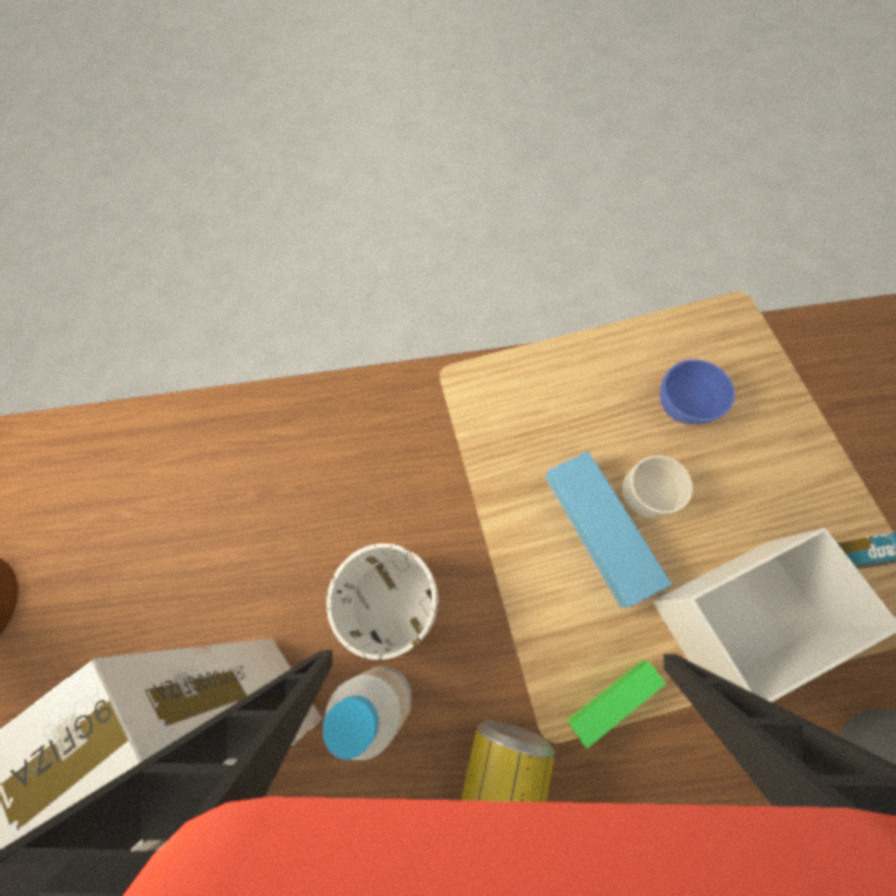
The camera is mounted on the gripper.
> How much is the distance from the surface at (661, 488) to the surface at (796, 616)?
5.2 inches
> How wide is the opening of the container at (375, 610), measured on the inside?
2.8 inches
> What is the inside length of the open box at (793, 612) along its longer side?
4.0 inches
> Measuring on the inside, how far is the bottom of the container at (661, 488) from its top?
0.9 inches
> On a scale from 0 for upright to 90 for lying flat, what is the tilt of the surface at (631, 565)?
90 deg
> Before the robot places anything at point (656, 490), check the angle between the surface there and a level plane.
0 deg
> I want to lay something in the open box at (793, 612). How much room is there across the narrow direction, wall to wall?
2.6 inches
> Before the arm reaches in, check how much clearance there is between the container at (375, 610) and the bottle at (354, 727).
0.4 inches
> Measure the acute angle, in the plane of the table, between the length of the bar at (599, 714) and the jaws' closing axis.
34 deg
